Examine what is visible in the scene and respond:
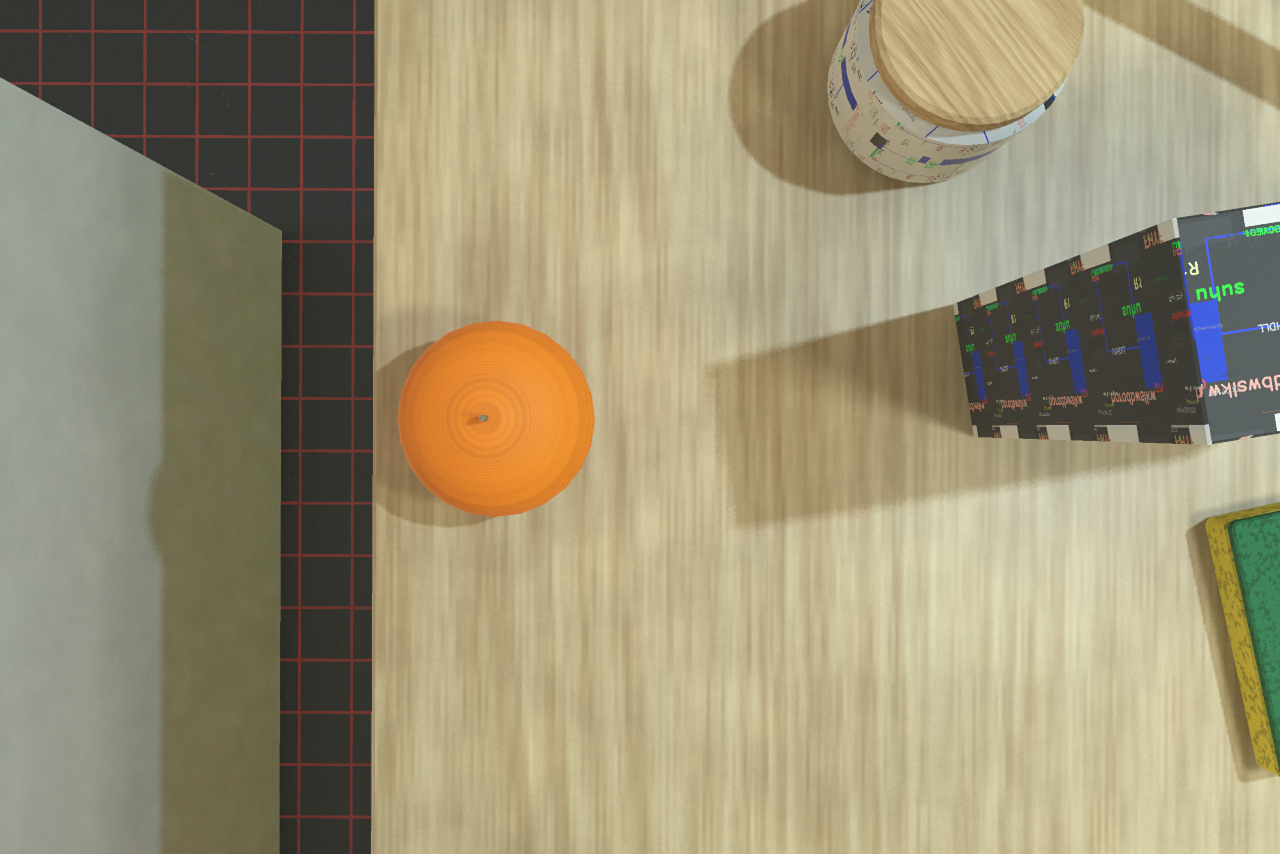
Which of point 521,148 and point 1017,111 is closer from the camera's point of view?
point 1017,111

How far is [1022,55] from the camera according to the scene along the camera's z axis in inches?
17.22

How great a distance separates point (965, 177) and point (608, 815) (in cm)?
32.9

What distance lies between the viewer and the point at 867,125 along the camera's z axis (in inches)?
19.17

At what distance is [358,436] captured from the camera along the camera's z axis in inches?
49.82

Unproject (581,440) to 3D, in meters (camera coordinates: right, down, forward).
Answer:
(-0.024, 0.005, 0.481)

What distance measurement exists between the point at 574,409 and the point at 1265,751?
0.34 meters

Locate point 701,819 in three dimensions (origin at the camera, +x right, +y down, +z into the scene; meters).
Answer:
(0.028, 0.177, 0.535)

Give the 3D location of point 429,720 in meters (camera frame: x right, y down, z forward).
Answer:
(-0.095, 0.132, 0.535)

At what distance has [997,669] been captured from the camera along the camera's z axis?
53.5 centimetres

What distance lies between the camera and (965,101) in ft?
1.44

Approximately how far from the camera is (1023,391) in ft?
1.50

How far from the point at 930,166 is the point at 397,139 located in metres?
0.23

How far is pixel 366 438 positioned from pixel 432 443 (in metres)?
0.83

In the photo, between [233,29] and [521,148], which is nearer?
[521,148]

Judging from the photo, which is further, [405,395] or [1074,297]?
[405,395]

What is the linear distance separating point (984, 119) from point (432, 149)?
24.1 centimetres

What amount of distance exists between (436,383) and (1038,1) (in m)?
0.27

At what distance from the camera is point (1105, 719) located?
535 millimetres

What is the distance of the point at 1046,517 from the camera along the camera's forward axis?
1.755ft

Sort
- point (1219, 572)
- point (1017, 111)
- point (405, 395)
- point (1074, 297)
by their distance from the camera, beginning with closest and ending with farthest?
point (1074, 297) → point (1017, 111) → point (405, 395) → point (1219, 572)

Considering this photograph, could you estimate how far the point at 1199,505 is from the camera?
1.755 ft

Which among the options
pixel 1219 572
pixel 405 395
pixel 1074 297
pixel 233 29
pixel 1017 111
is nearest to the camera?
pixel 1074 297
